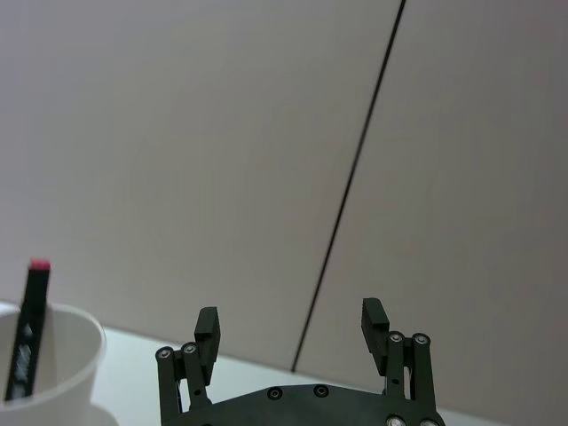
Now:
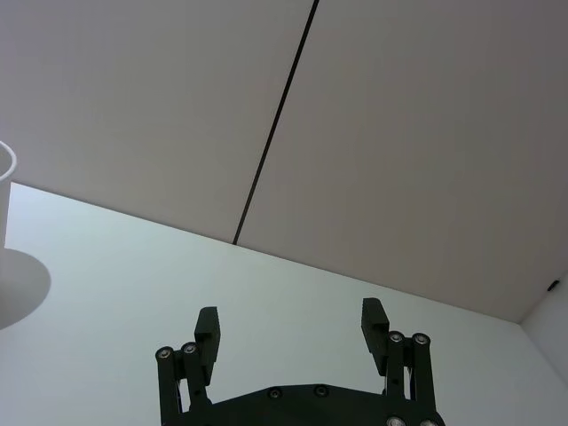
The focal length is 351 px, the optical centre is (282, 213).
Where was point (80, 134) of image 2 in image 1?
[148, 278]
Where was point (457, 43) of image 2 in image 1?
[500, 180]
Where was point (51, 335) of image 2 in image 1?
out of view
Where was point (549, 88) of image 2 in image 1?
out of view
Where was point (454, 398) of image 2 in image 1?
out of view
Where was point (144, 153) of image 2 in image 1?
[205, 291]
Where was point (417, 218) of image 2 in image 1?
[484, 342]
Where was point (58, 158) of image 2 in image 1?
[127, 299]
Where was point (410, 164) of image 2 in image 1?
[468, 289]
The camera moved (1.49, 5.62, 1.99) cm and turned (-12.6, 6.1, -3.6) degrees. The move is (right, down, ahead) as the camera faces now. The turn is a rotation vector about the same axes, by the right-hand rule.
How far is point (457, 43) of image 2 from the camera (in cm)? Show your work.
In image 1: (500, 180)
Lens distortion: small
Corrected for the turn = (500, 180) rotated by (12.6, -6.1, 3.6) degrees = (463, 116)
Parallax in y = 116 - 43 = 73 px
Pixels from centre = 116 - 213 = -97 px
Depth = (focal length × move down - pixels from centre × move ahead) / parallax = (351 × 5.62 - (-97) × 1.99) / 73 = (1972.62 - (-193.03)) / 73 = 2165.65 / 73 = 29.7 cm
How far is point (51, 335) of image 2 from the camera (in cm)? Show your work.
In image 1: out of view, so can't triangulate
Estimated depth ≈ 24.3 cm
